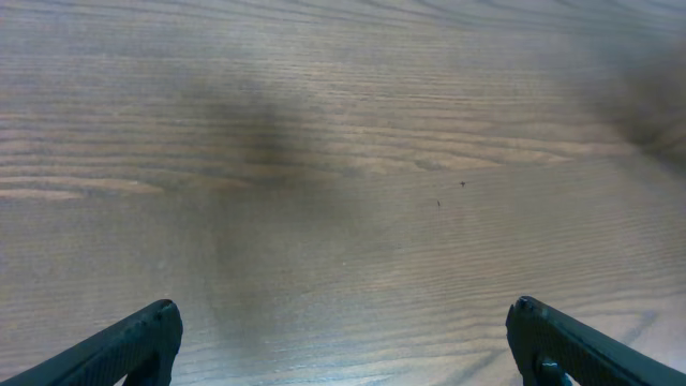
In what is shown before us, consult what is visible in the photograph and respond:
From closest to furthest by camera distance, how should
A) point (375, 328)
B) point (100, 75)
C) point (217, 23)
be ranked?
point (375, 328), point (100, 75), point (217, 23)

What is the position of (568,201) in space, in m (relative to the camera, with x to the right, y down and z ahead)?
(0.251, 0.008, 0.389)

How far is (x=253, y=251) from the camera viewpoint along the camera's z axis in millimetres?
298

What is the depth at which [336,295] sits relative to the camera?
0.988 ft

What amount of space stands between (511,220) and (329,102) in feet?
0.748

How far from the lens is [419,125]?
0.380 meters

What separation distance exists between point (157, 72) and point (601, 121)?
1.721 ft

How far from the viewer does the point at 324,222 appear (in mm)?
320

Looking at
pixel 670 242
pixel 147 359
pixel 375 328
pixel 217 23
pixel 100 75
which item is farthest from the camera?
pixel 670 242

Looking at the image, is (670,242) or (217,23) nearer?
(217,23)

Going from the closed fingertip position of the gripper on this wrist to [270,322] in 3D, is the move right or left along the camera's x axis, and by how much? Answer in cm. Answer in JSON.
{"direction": "left", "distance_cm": 6.0}

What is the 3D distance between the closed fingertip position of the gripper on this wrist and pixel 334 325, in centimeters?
21.2

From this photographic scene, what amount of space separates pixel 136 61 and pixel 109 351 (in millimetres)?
346

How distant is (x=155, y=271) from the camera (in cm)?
27.7

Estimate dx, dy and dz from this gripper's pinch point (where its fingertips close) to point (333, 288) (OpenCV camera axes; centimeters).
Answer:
(-0.9, 4.9, 20.7)

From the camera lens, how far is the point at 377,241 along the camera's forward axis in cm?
32.5

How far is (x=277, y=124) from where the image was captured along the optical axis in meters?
0.343

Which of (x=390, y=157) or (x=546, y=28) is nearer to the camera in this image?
(x=390, y=157)

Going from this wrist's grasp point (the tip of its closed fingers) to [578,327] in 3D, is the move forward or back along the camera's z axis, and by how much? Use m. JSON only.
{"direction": "back", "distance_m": 0.020}

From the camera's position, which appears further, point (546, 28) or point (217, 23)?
point (546, 28)

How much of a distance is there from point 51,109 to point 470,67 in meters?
0.436

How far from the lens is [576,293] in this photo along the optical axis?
352 mm

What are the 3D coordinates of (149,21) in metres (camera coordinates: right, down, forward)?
(-0.200, -0.175, 0.351)

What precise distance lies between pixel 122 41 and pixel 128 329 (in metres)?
0.362

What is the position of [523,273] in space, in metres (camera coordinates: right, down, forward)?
(0.178, 0.080, 0.347)

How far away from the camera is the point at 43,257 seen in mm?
263

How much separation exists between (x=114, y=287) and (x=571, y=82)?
1.836 ft
